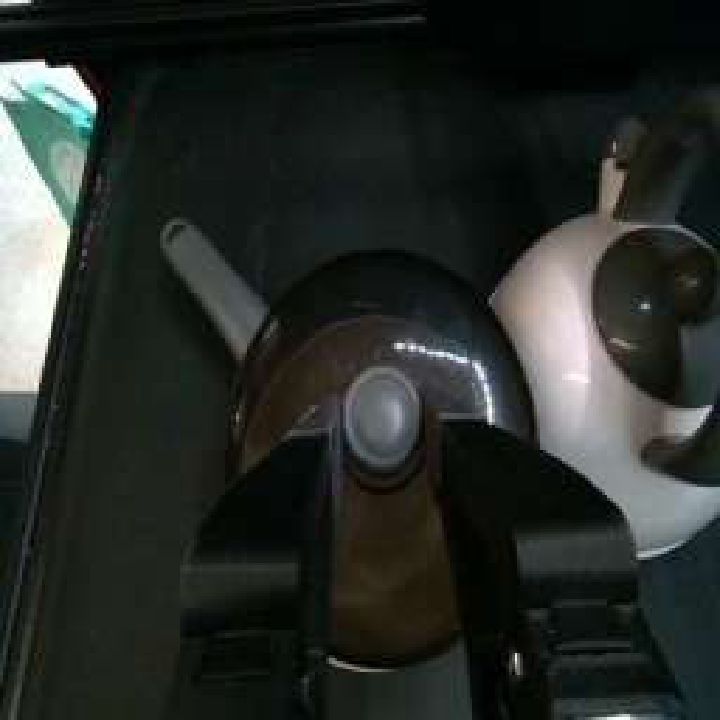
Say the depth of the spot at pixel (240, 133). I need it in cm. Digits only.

35.8

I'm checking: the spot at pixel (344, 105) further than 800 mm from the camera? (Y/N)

N

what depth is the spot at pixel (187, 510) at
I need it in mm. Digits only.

253

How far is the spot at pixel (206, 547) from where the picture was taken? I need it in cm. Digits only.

7.4

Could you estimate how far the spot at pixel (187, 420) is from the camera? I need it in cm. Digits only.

27.2

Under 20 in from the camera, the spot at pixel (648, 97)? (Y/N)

Y

